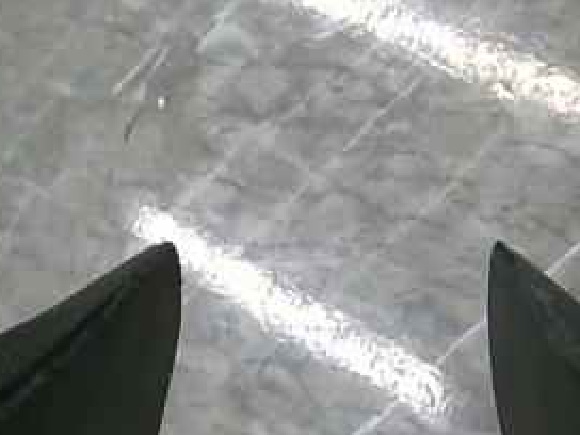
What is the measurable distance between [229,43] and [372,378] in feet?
0.424

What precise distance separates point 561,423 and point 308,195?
204 mm

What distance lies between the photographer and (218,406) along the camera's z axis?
0.304 m

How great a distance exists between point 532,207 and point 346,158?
0.065 meters

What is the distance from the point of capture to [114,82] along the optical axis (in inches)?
12.96

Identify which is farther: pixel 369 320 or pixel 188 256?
pixel 188 256

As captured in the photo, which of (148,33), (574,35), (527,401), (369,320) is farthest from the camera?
(148,33)

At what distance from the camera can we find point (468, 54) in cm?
26.6

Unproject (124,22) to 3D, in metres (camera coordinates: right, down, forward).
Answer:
(-0.064, -0.076, 0.328)

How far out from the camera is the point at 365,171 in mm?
281

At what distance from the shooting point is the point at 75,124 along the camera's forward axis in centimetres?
33.7

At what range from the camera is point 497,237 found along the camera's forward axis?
260 mm

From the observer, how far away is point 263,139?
29.9cm

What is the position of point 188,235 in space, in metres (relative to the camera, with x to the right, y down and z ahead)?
(-0.036, 0.006, 0.311)

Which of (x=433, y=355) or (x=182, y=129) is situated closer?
(x=433, y=355)

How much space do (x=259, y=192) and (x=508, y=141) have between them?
0.295 ft

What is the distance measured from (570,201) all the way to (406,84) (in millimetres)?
66

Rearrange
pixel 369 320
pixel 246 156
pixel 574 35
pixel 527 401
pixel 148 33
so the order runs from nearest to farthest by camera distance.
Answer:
pixel 527 401, pixel 574 35, pixel 369 320, pixel 246 156, pixel 148 33

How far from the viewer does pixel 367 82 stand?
281 mm

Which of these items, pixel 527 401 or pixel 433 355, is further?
pixel 433 355

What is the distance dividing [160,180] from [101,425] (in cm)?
21.3

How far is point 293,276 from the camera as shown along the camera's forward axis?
29.2 cm

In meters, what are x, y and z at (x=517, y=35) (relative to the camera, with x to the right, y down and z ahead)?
(0.072, -0.058, 0.259)
